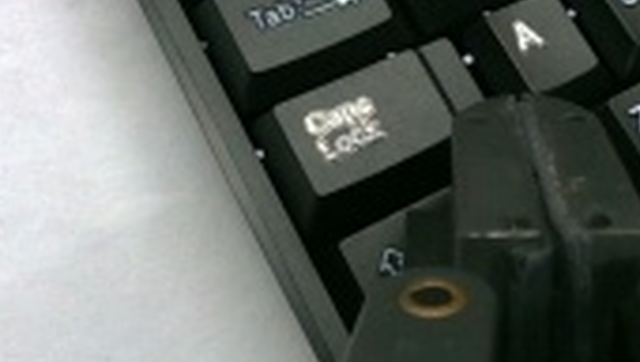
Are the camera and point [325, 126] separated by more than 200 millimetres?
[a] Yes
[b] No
b

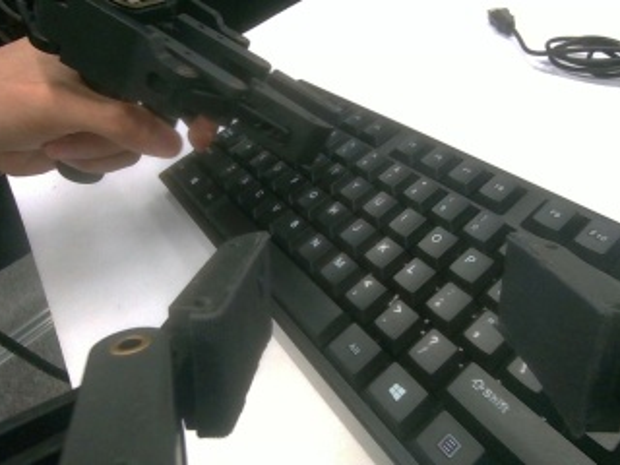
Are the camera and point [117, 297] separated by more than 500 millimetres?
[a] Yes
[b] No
b

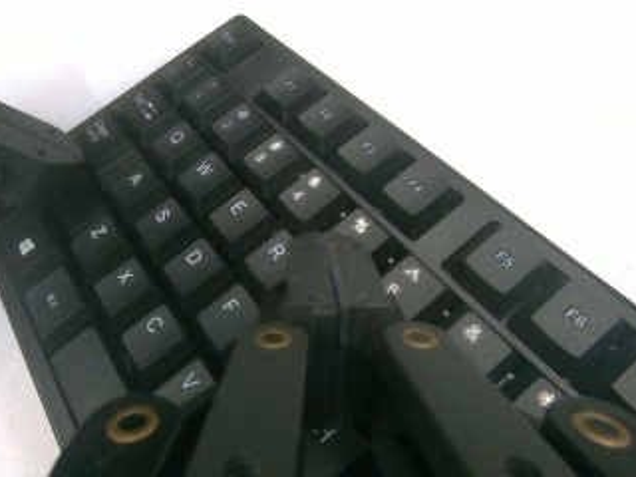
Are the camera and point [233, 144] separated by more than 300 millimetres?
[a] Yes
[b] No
b

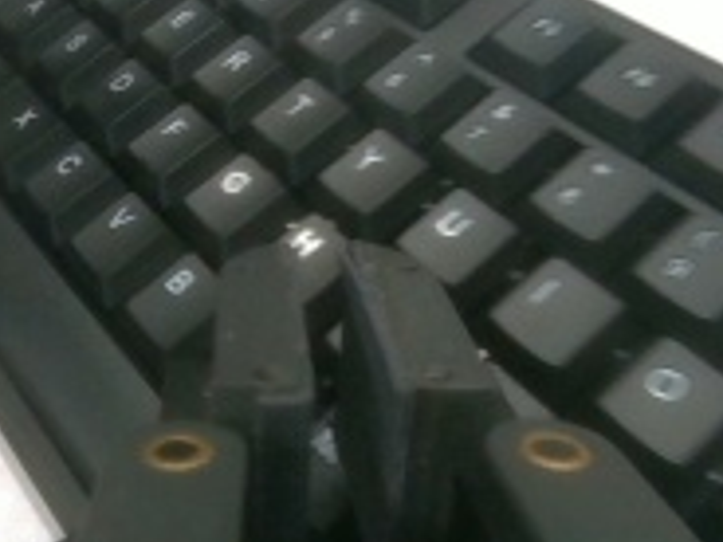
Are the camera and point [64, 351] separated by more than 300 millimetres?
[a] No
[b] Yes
a

